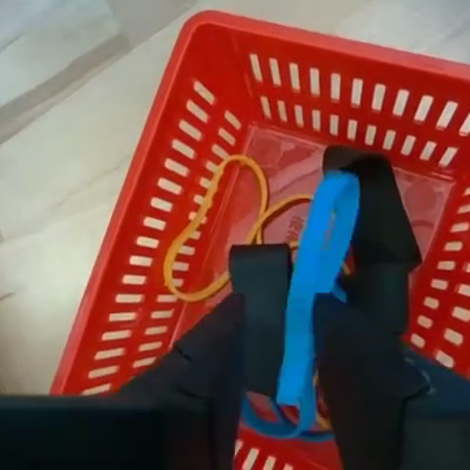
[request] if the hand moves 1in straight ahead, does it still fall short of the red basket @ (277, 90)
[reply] yep
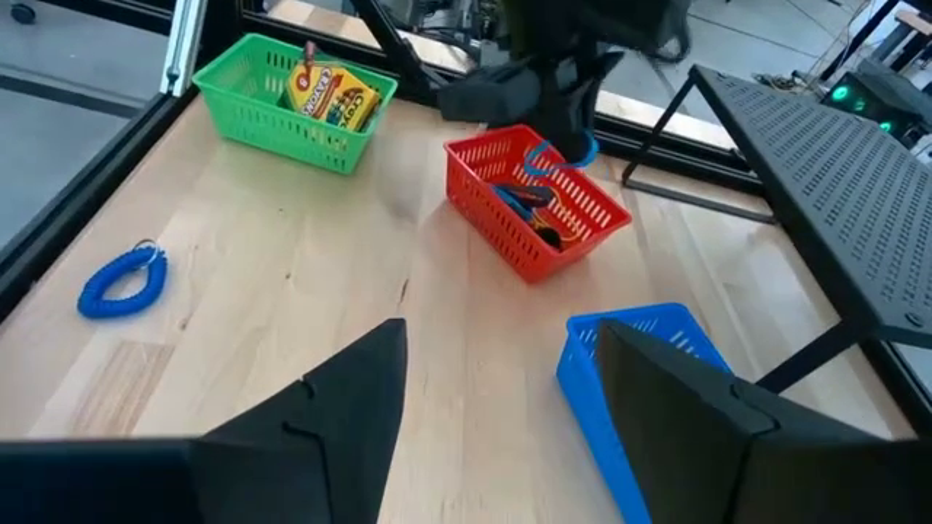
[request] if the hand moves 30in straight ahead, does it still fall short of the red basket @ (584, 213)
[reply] nope
